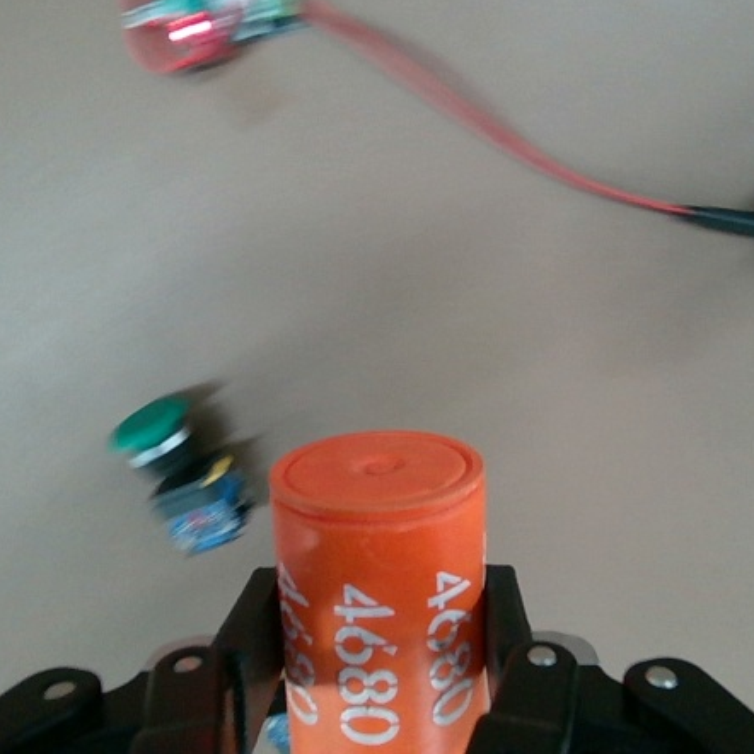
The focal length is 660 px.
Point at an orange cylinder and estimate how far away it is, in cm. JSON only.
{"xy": [377, 510], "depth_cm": 11.8}
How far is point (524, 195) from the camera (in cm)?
30.0
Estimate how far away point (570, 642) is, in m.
0.395
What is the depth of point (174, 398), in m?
0.344
